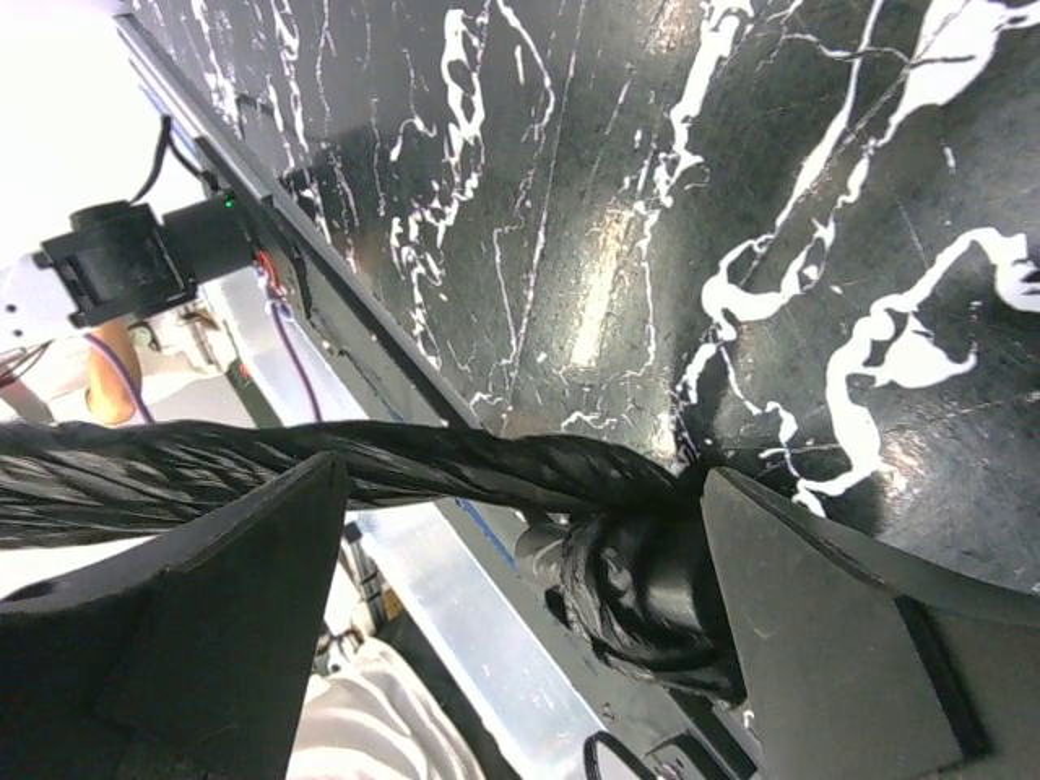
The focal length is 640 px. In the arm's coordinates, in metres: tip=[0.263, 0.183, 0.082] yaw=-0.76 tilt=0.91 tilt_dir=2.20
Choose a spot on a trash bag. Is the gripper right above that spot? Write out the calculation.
Trash bag: pixel (121, 475)
Going straight down, the gripper lands at: (726, 353)
Gap right in the image ≈ -0.080 m
Gap up in the image ≈ -0.016 m
Image right, in the arm's axes = (cos(yaw), sin(yaw)) = (cos(-0.76), sin(-0.76)) = (0.725, -0.689)
Image up, in the arm's axes = (-sin(yaw), cos(yaw)) = (0.689, 0.725)
Move = gap right · image right + gap up · image up = -0.080 · (0.725, -0.689) + (-0.016) · (0.689, 0.725) = (-0.069, 0.044) m
New position = tip + move = (0.263, 0.183) + (-0.069, 0.044) = (0.194, 0.227) m
Distance to move = √((-0.069)² + 0.044²) = 0.082 m
Lined up (within 0.02 m)? 0.082 ≥ 0.02, so no
